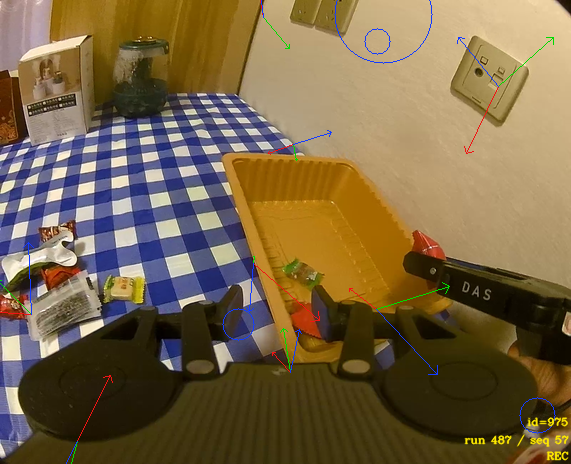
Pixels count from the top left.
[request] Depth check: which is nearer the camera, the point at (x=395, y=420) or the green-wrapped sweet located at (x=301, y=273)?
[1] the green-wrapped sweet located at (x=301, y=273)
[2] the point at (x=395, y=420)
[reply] 2
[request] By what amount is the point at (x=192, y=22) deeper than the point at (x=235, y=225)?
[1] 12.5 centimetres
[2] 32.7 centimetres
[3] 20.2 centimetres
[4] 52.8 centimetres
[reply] 1
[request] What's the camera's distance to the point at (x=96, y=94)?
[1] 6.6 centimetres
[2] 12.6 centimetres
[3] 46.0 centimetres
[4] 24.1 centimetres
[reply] 3
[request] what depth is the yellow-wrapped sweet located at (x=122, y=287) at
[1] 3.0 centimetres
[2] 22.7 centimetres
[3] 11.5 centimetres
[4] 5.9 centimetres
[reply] 2
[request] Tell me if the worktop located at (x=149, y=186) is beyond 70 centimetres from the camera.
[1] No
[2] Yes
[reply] 1
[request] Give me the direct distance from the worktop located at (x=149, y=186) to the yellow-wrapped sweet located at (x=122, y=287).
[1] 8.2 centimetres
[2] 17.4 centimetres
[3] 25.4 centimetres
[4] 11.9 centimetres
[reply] 2
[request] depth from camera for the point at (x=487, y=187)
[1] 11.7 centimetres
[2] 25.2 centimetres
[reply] 2
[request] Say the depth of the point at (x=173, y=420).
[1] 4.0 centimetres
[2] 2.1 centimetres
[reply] 1
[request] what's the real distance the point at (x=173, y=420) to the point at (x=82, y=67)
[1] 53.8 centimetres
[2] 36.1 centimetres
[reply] 1
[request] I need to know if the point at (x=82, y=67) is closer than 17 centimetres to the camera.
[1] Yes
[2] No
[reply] 2
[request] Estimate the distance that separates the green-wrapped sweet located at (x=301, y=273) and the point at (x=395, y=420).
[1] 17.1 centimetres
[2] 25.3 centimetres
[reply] 2
